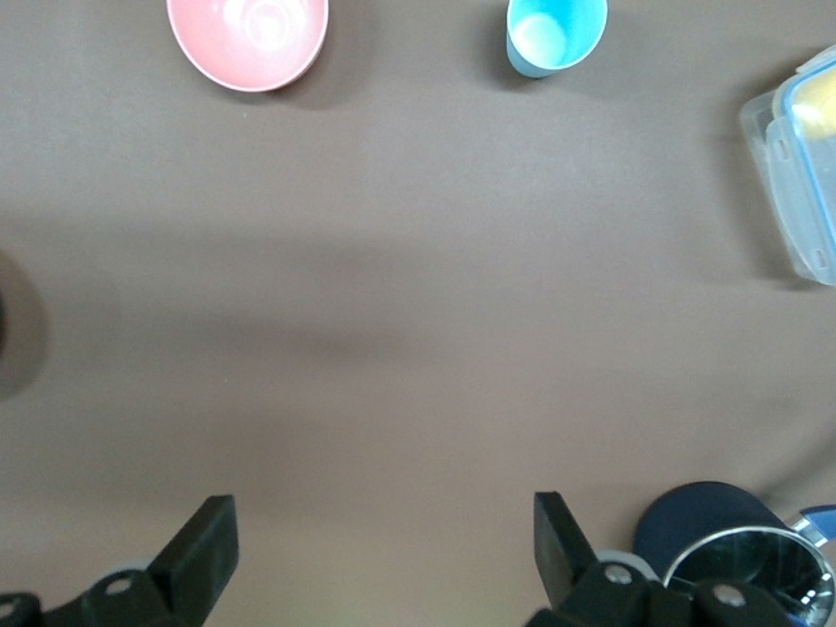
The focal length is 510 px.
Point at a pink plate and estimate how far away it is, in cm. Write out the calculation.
Location: (248, 45)
Edges: (180, 45), (321, 45)
Apparent size = 321 − 180 = 141 px
Physical size ≈ 12.3 cm
Distance = focal length × physical size / apparent size = 510 × 12.3 / 141 = 44.5 cm
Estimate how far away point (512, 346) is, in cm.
53.6
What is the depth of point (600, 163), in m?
0.490
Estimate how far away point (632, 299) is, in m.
0.520
